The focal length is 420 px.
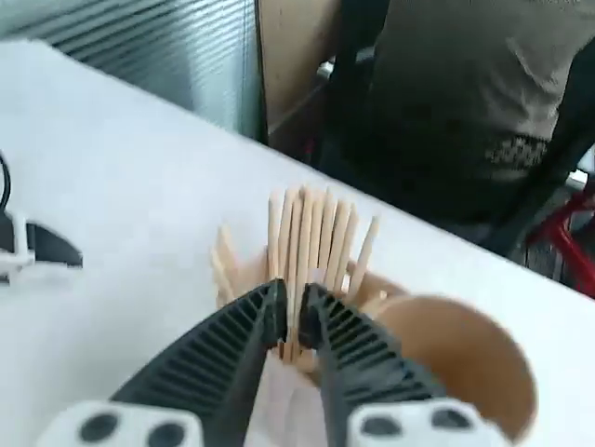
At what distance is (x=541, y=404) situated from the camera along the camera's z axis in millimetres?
351

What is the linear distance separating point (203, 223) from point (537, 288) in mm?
342

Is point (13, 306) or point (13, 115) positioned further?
point (13, 115)

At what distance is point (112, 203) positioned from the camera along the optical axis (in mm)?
418

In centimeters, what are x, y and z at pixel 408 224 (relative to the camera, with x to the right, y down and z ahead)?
(11.1, 0.1, 45.5)

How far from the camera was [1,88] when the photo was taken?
508mm

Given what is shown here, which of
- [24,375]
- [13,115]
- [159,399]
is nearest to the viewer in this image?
[159,399]

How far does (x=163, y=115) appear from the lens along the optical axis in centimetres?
51.0

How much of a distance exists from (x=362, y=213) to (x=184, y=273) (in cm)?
19.6

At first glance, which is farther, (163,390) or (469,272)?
(469,272)

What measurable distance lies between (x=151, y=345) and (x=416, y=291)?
24.2 cm

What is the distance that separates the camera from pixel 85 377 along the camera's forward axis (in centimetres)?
31.6

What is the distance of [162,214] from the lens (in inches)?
16.39

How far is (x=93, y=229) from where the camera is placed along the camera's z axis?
39.6cm

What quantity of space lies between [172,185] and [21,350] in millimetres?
198

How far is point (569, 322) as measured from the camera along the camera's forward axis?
404mm

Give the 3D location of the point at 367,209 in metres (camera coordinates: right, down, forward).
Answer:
(0.067, -0.015, 0.460)

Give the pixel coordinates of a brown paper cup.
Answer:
(460, 368)
